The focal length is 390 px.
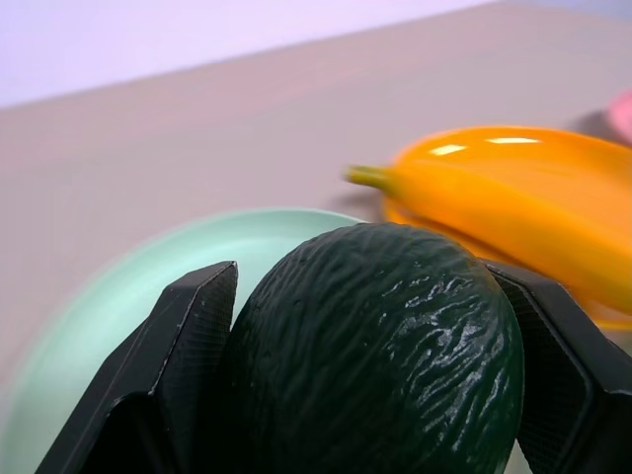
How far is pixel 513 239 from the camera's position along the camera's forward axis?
7.68 inches

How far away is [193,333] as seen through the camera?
6.9 centimetres

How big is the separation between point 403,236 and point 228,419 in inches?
1.85

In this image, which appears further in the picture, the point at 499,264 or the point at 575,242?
the point at 575,242

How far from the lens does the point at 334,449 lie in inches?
2.20

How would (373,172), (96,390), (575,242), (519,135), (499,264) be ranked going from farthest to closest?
(519,135) > (373,172) > (575,242) > (499,264) > (96,390)

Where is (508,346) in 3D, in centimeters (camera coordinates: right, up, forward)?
(3.2, -1.8, 6.4)

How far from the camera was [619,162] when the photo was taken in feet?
0.88

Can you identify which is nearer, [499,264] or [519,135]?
[499,264]

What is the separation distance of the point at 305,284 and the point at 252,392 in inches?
0.80

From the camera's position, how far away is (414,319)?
6.3cm

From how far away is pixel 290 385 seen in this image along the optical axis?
0.200 ft

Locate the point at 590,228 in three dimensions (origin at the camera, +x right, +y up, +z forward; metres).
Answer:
(0.123, 0.005, 0.173)

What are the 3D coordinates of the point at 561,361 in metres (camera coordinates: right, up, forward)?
(0.039, -0.020, 0.062)

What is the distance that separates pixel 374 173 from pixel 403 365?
18.8cm

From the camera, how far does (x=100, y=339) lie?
0.601 feet

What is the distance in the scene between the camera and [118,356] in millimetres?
62

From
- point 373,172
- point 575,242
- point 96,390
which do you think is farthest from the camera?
point 373,172

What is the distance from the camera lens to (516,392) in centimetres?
6.3

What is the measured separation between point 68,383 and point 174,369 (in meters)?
0.14

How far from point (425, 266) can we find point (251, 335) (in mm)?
34
